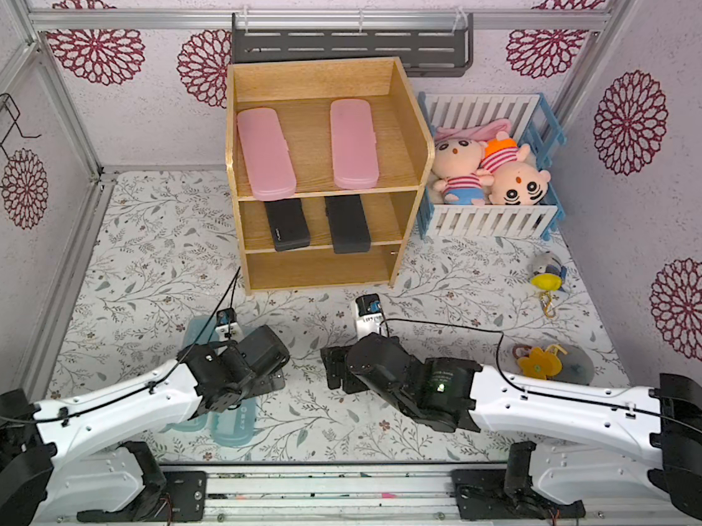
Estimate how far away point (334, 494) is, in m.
0.77
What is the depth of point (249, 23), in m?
0.95
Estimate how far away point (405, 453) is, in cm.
80.1
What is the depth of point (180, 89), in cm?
110.2
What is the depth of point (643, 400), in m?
0.46
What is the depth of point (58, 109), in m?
1.10
